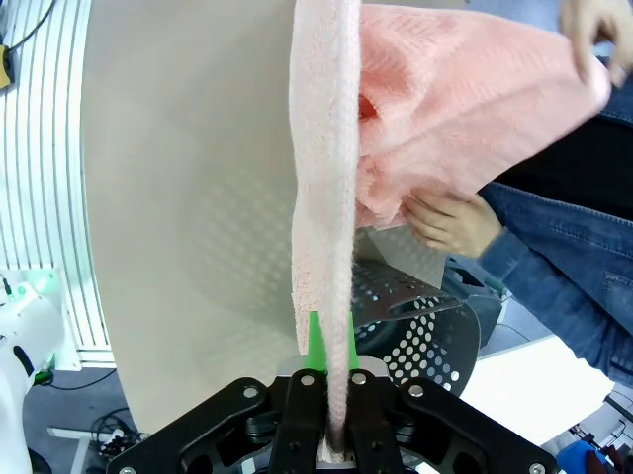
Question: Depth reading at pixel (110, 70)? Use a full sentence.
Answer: The depth of pixel (110, 70) is 15.6 inches.

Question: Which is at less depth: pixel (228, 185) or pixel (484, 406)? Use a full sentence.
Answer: Weighing pixel (228, 185) against pixel (484, 406) for camera distance, the nearer is pixel (228, 185).

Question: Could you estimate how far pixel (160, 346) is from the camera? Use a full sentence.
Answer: In this image, the depth of pixel (160, 346) is roughly 21.0 inches.

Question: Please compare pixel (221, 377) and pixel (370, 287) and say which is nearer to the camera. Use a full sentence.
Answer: Comparing pixel (221, 377) and pixel (370, 287), the smaller distance from the camera belongs to pixel (370, 287).

